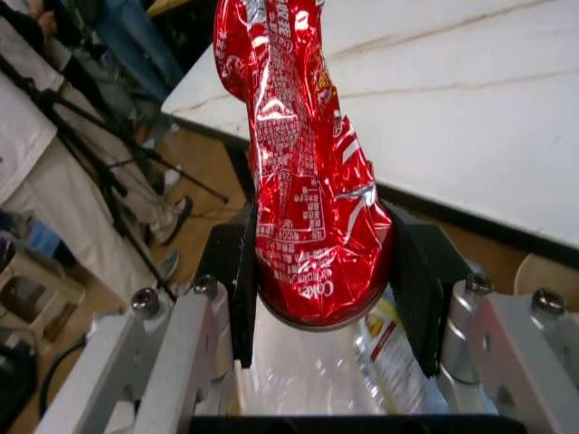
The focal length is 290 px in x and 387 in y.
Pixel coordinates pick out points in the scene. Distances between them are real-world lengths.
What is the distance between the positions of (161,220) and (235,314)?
1731 millimetres

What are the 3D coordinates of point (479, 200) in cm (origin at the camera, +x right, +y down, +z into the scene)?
(15.4, -1.1, 23.1)

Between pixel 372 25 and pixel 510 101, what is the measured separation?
232mm

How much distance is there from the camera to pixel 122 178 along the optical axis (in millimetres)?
1448

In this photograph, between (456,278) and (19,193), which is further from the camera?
(19,193)

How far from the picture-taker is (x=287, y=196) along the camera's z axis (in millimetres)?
113

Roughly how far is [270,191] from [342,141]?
0.109 feet

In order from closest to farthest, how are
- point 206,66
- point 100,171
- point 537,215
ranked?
point 537,215, point 206,66, point 100,171

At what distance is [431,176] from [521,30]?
16.0 cm

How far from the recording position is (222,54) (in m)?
0.131

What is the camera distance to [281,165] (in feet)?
0.379

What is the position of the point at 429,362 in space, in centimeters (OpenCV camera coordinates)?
(4.7, 3.6, 9.5)

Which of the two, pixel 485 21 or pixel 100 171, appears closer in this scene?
pixel 485 21

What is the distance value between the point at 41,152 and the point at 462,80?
3.969 feet

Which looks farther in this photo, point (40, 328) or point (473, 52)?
point (40, 328)

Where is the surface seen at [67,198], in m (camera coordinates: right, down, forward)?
(-0.830, -0.055, 1.080)

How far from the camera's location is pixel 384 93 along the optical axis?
1.138ft

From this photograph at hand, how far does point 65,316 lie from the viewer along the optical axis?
2049 mm

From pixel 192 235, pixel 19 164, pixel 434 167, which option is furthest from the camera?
pixel 192 235

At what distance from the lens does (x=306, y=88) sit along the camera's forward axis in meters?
0.120

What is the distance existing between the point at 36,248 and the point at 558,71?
284.1 cm

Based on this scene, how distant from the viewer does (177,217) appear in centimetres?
175.2

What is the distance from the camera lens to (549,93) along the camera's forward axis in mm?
246
